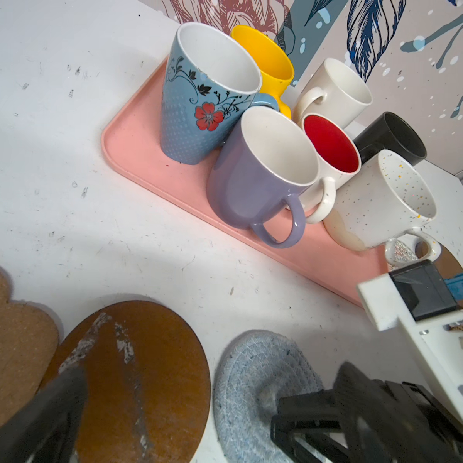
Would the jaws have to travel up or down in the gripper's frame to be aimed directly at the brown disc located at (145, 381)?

The gripper should go down.

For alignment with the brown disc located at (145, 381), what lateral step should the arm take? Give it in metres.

About 0.042 metres to the left.

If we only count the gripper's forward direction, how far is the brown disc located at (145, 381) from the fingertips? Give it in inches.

2.1 inches.

